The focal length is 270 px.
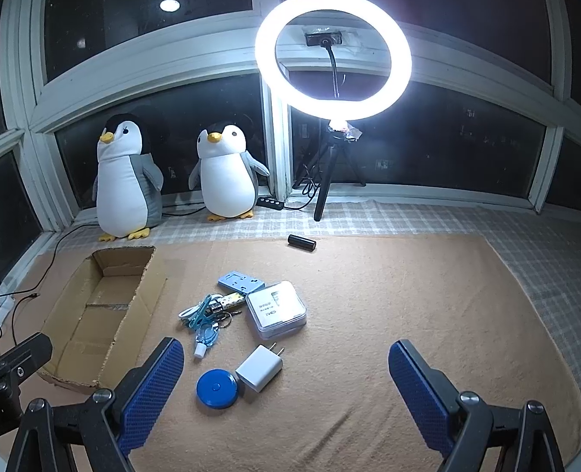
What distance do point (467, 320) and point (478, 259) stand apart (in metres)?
0.185

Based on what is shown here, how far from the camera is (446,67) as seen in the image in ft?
1.490

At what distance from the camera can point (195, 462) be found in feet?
0.631

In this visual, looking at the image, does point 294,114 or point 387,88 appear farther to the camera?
point 294,114

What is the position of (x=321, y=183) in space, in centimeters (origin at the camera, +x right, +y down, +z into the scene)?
(6.6, -11.2, 55.5)

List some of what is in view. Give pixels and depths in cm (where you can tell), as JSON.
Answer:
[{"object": "black cylinder", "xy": [302, 242], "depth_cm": 48.9}, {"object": "empty open cardboard box", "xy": [102, 313], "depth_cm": 36.0}, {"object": "small sanitizer bottle", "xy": [205, 339], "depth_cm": 32.3}, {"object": "tripod", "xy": [333, 56], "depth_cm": 40.1}, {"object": "blue round disc", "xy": [216, 389], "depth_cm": 26.0}, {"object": "clear plastic case", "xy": [276, 309]}]

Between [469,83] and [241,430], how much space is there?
0.812 m

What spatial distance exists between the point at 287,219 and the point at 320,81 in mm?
321

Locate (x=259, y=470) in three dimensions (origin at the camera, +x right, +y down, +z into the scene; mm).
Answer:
(-31, 235, 190)

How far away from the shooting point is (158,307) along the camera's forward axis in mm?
381

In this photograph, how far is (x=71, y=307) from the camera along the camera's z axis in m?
0.334

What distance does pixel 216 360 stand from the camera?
0.305 meters

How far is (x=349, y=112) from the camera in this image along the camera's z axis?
453 millimetres

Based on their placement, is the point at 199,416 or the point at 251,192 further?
the point at 251,192

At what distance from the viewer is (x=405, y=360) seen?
9.0 cm

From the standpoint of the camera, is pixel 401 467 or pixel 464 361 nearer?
pixel 401 467

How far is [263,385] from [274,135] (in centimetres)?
48.4

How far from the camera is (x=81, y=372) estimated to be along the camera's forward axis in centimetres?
26.2
